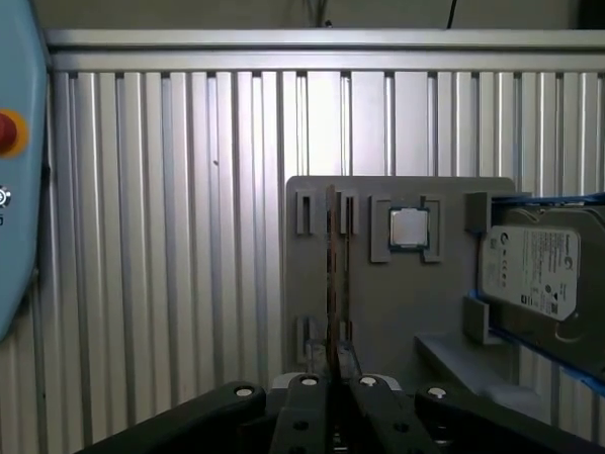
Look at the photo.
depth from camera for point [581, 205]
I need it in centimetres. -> About 23.7 cm from the camera.
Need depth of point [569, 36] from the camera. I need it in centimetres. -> Close to 35.8 cm.
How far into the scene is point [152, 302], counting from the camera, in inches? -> About 13.9 in from the camera.
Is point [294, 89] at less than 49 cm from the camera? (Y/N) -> Y
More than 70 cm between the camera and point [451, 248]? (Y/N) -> N
